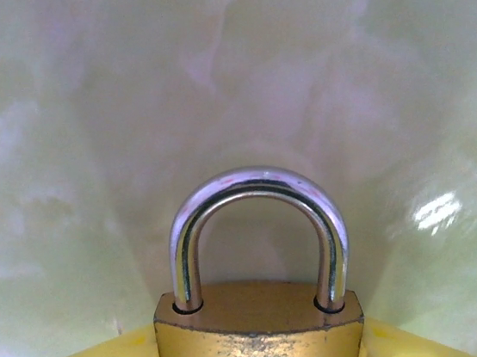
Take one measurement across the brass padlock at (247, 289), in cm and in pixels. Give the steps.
True span ≈ 3.8 cm
Opposite edges: (174, 289), (344, 289)
Apparent span = 344 - 174 = 170 px
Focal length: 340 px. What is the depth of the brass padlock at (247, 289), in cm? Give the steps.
Depth = focal length × true span / apparent span = 340 × 3.8 / 170 = 7.6 cm
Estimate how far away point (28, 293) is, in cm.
9.2
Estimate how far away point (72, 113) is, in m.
0.071
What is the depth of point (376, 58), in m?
0.065
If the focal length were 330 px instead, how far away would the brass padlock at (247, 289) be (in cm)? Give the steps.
Depth = focal length × true span / apparent span = 330 × 3.8 / 170 = 7.4 cm
